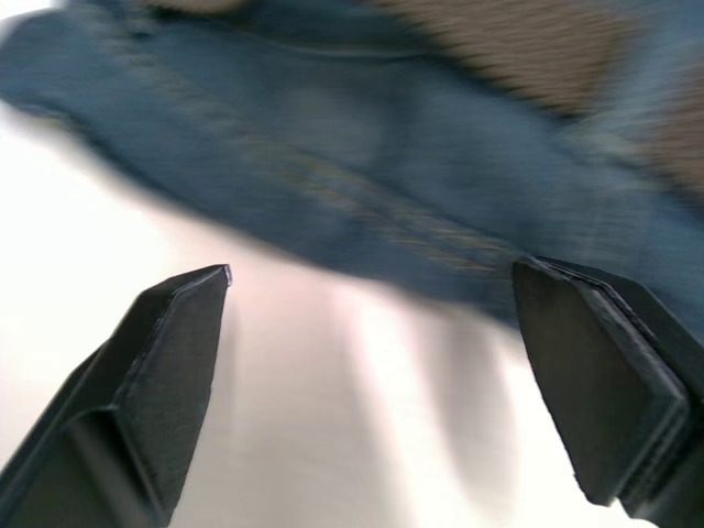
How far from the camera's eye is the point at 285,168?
0.385 feet

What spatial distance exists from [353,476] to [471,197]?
74 mm

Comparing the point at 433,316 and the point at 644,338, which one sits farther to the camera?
the point at 433,316

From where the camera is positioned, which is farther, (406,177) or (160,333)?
(406,177)

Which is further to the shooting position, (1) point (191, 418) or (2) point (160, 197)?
(2) point (160, 197)

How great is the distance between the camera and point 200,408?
0.287 ft

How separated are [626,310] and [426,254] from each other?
0.049 metres

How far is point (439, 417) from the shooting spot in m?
0.110

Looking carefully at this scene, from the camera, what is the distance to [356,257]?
113 millimetres

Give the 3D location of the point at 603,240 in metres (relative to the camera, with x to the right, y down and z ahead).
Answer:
(0.059, -0.005, 0.100)

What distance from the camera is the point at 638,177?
0.333 feet

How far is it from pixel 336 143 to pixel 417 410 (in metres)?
0.074

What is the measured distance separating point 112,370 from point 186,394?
19mm

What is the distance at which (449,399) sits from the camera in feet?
0.364

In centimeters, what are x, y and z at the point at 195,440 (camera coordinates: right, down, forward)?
(-3.0, 3.5, 8.2)

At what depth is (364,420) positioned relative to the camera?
110 millimetres

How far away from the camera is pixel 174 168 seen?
12.3 centimetres

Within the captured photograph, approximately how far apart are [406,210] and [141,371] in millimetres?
73

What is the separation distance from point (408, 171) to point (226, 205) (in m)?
0.051

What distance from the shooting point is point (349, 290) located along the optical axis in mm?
114

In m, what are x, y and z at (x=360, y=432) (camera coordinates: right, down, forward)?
(0.002, 0.044, 0.109)
